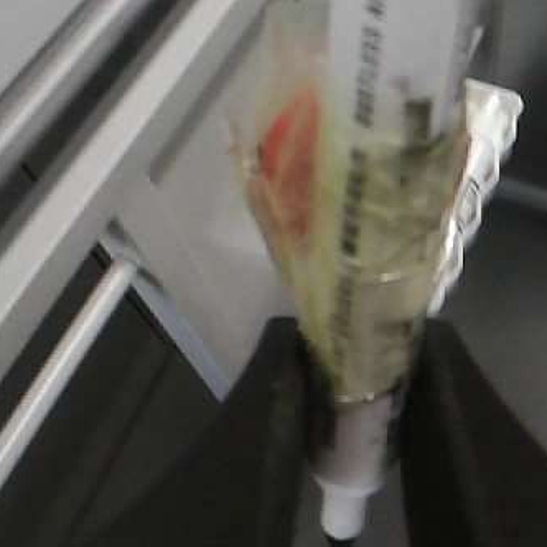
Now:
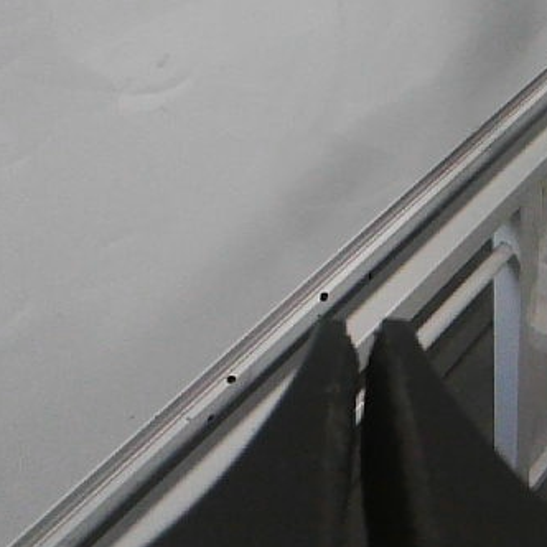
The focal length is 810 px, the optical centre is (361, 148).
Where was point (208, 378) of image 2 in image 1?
out of view
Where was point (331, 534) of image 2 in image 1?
on the gripper
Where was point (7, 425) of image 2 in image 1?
out of view
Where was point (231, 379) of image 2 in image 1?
out of view
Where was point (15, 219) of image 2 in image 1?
out of view
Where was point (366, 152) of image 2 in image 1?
out of view
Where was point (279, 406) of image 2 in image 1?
on the gripper
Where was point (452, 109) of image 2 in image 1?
out of view
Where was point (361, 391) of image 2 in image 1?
on the gripper
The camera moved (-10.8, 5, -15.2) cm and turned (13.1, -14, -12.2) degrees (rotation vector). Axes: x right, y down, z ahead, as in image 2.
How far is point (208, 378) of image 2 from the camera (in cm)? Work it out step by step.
Match in image 1: out of view, so can't triangulate
Depth by eye ≈ 28.5 cm
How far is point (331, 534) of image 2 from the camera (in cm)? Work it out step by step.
Match in image 1: it moves with the camera, so can't triangulate
Depth by eye ≈ 6.6 cm
